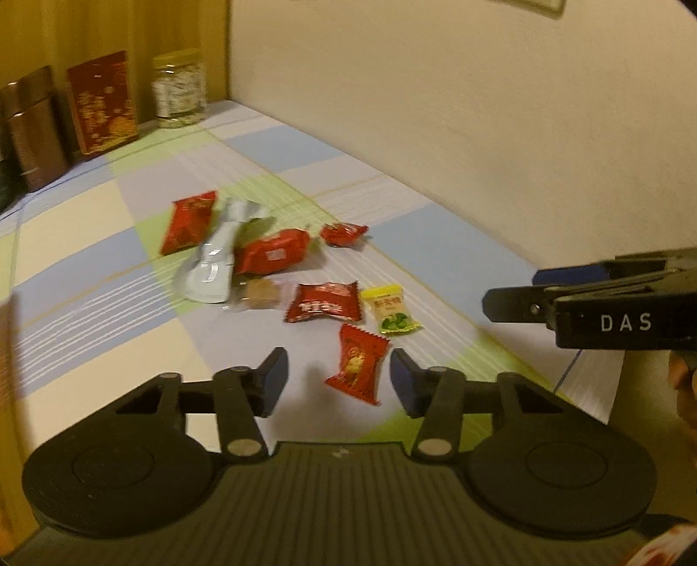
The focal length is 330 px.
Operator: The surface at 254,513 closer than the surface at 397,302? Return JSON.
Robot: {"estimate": true}
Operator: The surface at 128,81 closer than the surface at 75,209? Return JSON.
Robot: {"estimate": false}
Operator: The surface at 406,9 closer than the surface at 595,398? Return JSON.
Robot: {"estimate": false}
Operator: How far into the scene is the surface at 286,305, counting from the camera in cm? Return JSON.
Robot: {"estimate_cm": 24.3}
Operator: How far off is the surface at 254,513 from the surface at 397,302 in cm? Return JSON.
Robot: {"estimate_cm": 21.2}
